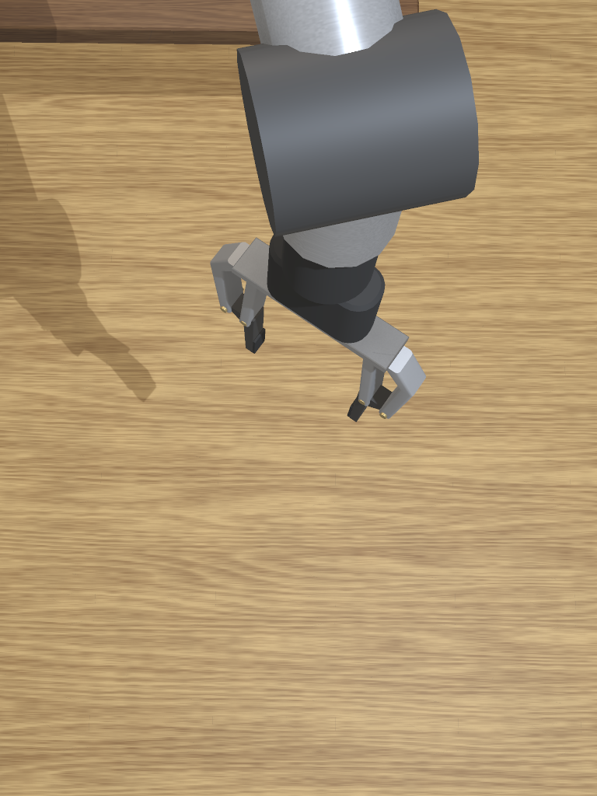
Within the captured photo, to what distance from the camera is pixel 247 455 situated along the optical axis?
1.591 metres

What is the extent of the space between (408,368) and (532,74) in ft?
4.323

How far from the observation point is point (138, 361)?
5.319ft

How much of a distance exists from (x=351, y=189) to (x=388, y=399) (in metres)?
0.246

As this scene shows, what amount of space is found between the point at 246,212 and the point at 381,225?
1273mm

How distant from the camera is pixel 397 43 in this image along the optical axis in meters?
0.365

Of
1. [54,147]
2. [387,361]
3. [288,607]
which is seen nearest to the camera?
[387,361]

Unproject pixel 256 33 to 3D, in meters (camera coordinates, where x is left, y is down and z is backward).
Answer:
(0.044, -0.376, -1.080)

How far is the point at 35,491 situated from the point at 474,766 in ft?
2.493

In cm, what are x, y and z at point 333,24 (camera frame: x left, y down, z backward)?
(-1.2, -12.9, -36.3)

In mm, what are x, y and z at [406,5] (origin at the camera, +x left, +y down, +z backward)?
(-112, -405, -1080)

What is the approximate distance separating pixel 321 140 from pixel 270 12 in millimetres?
53

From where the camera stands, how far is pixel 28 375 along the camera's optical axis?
5.302ft

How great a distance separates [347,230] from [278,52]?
0.079 meters

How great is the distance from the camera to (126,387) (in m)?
1.613

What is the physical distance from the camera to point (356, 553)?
156.2 centimetres

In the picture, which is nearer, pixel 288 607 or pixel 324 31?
pixel 324 31

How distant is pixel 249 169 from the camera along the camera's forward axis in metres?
1.688

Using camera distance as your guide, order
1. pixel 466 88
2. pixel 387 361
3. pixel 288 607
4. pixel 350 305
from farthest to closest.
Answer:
1. pixel 288 607
2. pixel 387 361
3. pixel 350 305
4. pixel 466 88

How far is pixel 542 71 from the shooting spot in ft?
5.660

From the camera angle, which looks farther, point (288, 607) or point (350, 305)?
point (288, 607)

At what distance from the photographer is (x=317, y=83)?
36.0 centimetres

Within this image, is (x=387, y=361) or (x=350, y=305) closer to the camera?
(x=350, y=305)
